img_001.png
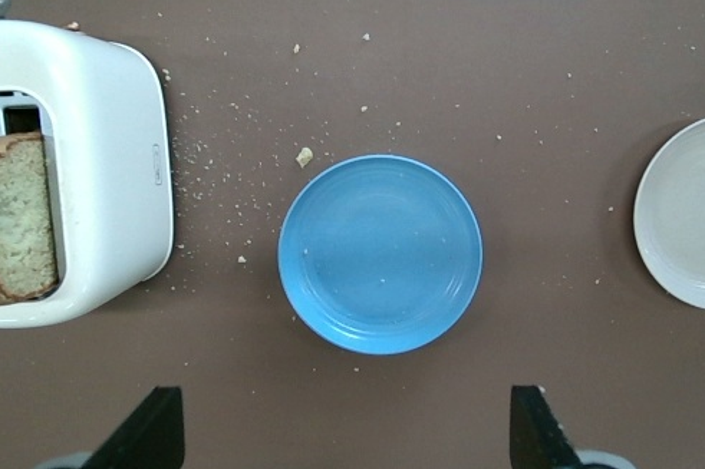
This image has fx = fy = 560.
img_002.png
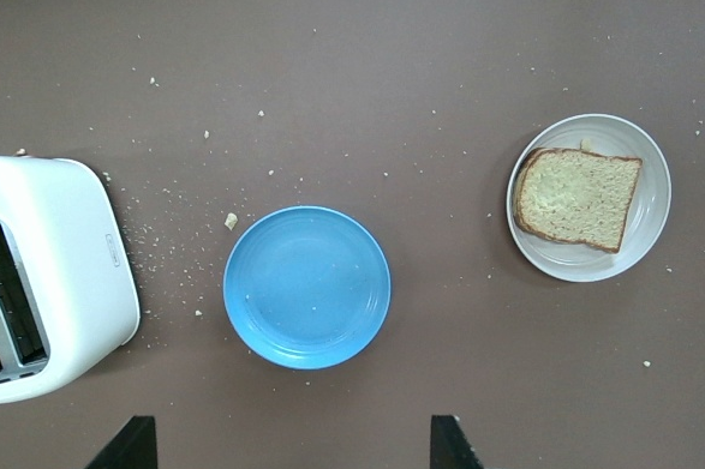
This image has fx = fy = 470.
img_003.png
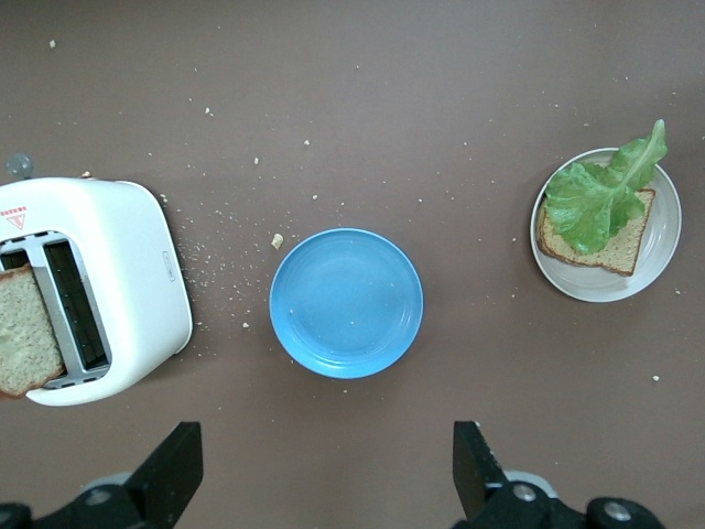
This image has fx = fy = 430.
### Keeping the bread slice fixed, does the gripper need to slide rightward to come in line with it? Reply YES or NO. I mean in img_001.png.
NO

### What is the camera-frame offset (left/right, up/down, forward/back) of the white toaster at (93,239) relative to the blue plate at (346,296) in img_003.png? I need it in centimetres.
23.3 centimetres to the left; 6.4 centimetres up; 17.0 centimetres back

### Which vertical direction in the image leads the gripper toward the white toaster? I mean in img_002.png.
up

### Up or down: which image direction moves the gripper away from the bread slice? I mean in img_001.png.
down

